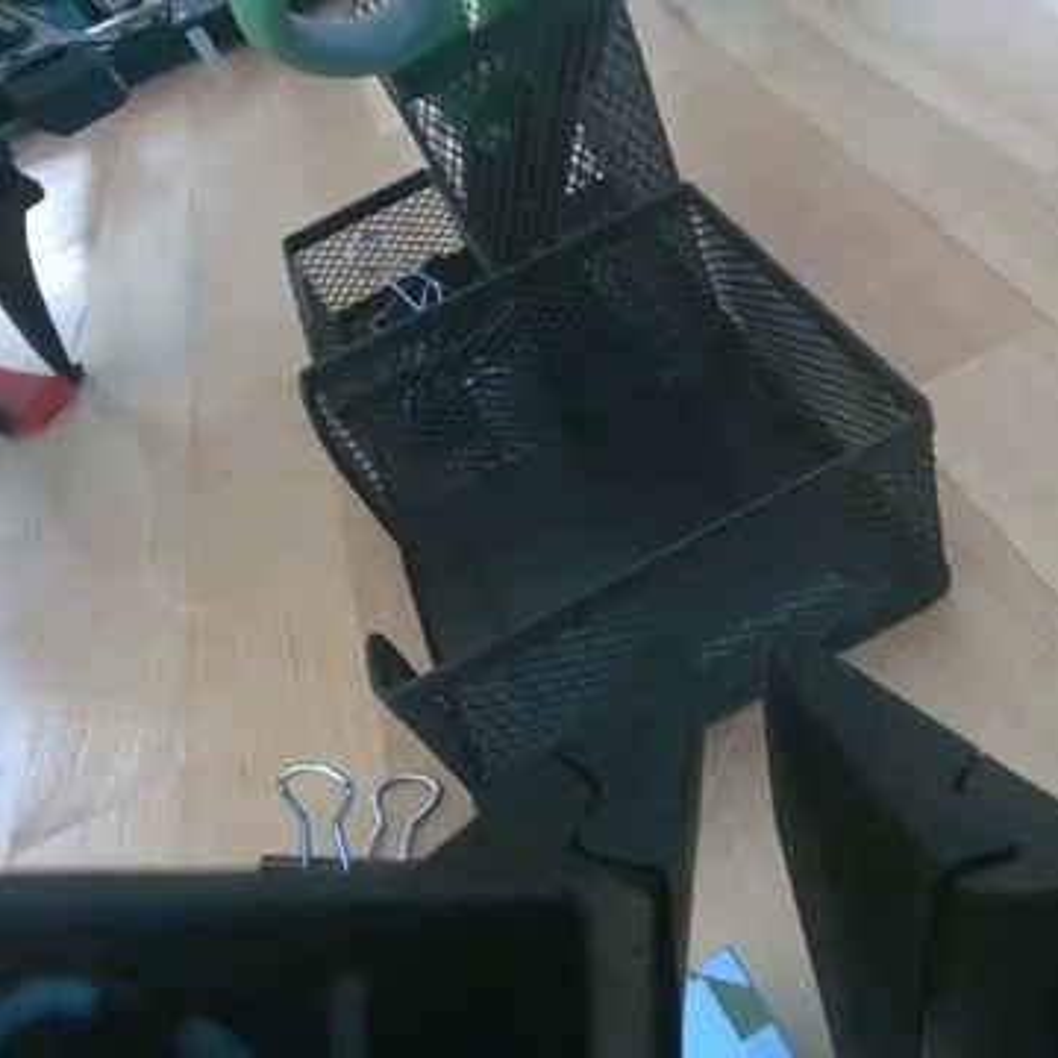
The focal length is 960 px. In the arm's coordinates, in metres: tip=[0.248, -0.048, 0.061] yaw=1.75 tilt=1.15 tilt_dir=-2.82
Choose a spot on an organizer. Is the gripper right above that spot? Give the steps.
Organizer: at (627, 439)
Spot straight below the gripper: (845, 933)
Offset right in the picture ≈ -0.038 m
Offset up in the picture ≈ 0.130 m
Picture right, in the arm's axes = (cos(yaw), sin(yaw)) = (cos(1.75), sin(1.75)) = (-0.178, 0.984)
Picture up, in the arm's axes = (-sin(yaw), cos(yaw)) = (-0.984, -0.178)
Move = offset right × picture right + offset up × picture up = -0.038 × (-0.178, 0.984) + 0.130 × (-0.984, -0.178) = (-0.121, -0.061) m
Target = tip + move = (0.248, -0.048) + (-0.121, -0.061) = (0.127, -0.109) m
Length of the move = √((-0.121)² + (-0.061)²) = 0.136 m
Lined up (within 0.02 m)? 0.136 ≥ 0.02, so no
